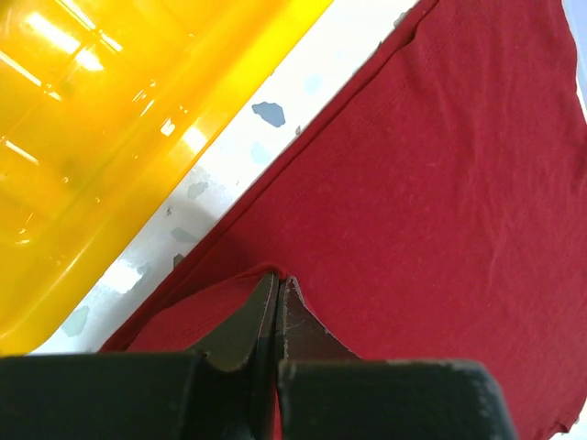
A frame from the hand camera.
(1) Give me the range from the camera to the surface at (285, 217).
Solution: The z-distance from the camera to the surface at (285, 217) is 209 mm.
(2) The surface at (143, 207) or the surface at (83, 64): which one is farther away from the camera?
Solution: Of the surface at (143, 207) and the surface at (83, 64), the one farther from the camera is the surface at (83, 64).
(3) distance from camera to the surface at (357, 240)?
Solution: Looking through the camera, the surface at (357, 240) is about 239 mm away.
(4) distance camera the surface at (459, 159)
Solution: From the lens, the surface at (459, 159) is about 263 mm away.
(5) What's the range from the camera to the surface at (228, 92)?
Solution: The z-distance from the camera to the surface at (228, 92) is 114 mm.
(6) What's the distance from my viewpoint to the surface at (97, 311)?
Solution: Relative to the camera, the surface at (97, 311) sits at a depth of 175 mm.
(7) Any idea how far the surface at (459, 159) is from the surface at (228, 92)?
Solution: In the real scene, the surface at (459, 159) and the surface at (228, 92) are separated by 205 mm, point to point.
